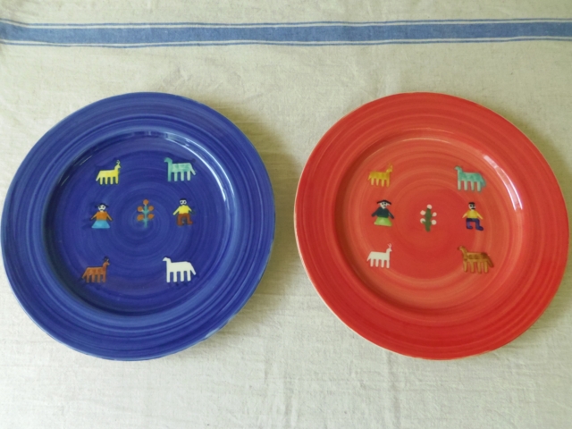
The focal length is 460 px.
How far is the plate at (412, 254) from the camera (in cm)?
46.0
